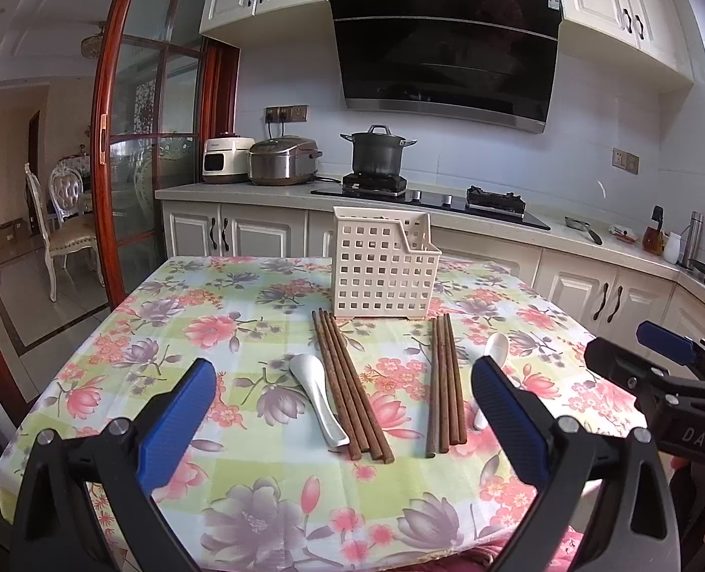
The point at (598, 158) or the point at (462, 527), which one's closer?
point at (462, 527)
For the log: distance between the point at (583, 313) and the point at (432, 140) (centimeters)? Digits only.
97.5
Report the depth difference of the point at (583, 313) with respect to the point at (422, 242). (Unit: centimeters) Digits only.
32.0
